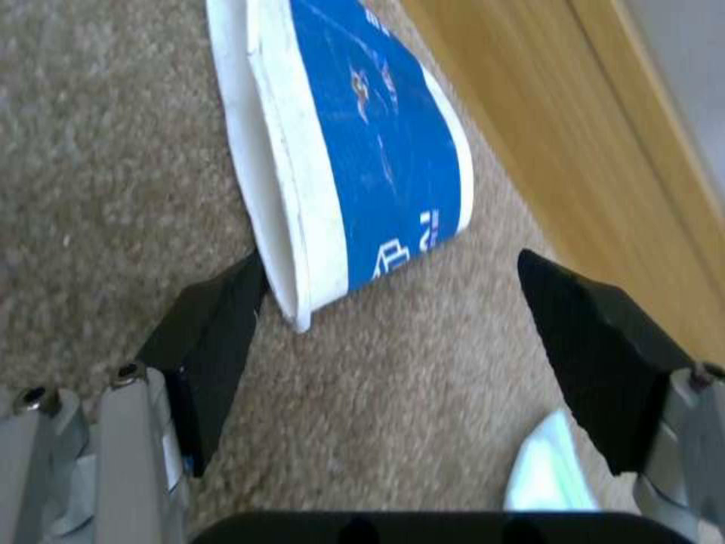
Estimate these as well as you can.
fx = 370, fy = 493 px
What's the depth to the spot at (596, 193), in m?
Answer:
0.269
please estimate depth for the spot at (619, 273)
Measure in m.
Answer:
0.293
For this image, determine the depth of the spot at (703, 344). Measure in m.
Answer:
0.296
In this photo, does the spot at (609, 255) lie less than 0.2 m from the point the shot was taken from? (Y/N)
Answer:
N
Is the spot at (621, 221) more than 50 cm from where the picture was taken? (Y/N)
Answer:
N
